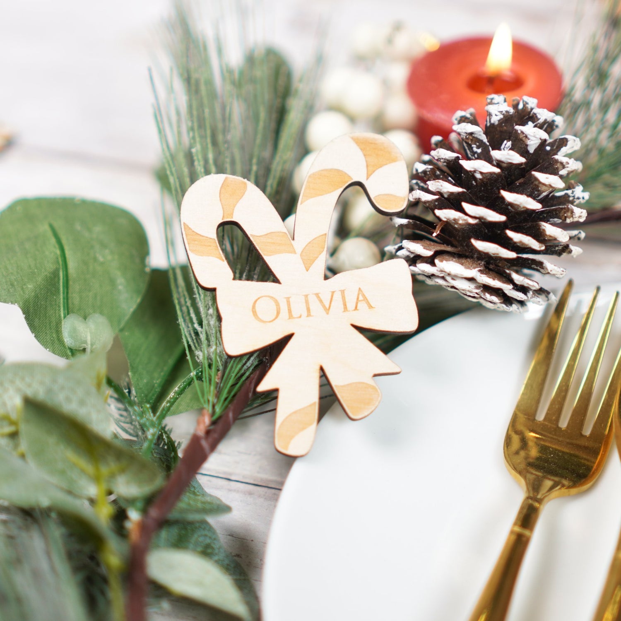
Q1. Guess how far the snow-tipped pine cone is from the lens. Round it.
A1. 0.23 m

Q2. is the camera less than 0.1 m away from the green leaf at (83, 455)
True or false?
A2. false

Q3. Which one's further back, the wooden candy cane ornament or the red pillar candle?
A3. the red pillar candle

Q4. Let me check the distance from the artificial greenery sprig at (200, 148) to the red pillar candle at (474, 84). Round it.
A4. 0.10 m

Q5. quick q: the artificial greenery sprig at (200, 148) under 0.34 m from the cam? True or false?
A5. true

